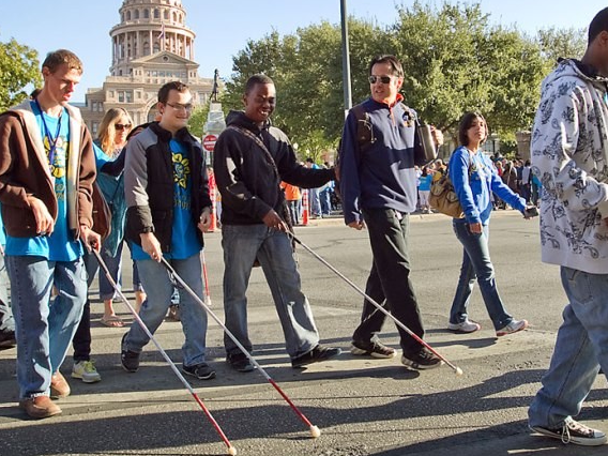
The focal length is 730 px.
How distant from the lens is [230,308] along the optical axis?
519 centimetres

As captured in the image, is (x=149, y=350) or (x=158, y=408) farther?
(x=149, y=350)

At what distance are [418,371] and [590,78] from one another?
2.39 meters

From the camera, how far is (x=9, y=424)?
13.5 feet

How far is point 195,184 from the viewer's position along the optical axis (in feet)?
17.2

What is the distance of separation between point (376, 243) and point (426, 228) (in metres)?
13.5

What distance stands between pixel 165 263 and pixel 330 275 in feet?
16.7

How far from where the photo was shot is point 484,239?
229 inches

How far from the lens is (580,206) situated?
290 cm

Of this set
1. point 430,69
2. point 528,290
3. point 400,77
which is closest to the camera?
point 400,77

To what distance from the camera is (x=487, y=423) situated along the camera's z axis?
3782 millimetres

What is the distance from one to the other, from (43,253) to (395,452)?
7.34 feet

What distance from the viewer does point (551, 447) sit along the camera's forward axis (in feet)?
11.1

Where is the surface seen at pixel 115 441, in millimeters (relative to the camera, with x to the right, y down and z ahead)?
(-955, 1081, 3768)

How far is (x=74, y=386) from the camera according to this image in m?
4.93

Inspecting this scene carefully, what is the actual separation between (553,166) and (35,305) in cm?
290

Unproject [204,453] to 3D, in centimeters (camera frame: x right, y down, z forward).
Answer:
(-47, 108, 354)

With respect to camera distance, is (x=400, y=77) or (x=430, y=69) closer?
(x=400, y=77)

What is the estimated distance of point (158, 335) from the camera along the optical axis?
638cm

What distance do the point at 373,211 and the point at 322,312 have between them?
2.52m

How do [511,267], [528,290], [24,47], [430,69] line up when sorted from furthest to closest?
1. [430,69]
2. [24,47]
3. [511,267]
4. [528,290]

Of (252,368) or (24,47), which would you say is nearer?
(252,368)

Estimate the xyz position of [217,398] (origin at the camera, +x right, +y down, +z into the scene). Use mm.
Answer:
(-516, 1027, 4444)
